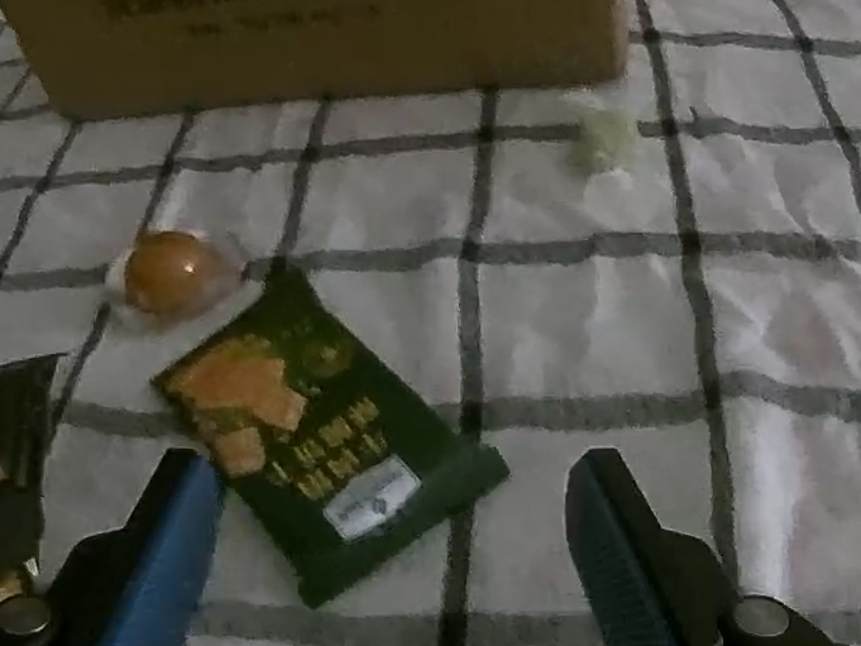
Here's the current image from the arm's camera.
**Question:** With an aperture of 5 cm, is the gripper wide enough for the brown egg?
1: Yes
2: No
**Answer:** 1

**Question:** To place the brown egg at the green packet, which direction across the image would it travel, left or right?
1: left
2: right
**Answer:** 2

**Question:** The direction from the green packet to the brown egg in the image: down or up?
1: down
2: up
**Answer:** 2

